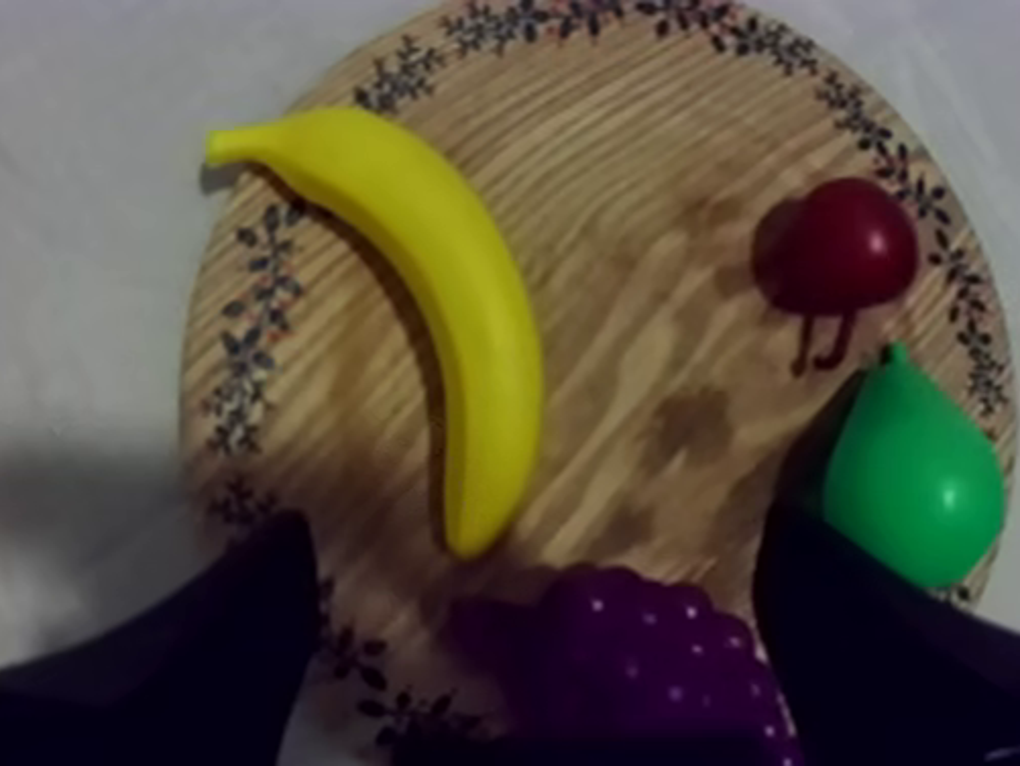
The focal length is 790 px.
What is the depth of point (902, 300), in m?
0.294
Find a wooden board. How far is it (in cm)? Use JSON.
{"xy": [634, 119], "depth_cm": 27.8}
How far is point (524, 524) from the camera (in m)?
0.260
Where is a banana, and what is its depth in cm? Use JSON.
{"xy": [353, 163], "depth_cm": 21.9}
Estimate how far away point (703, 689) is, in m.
0.214
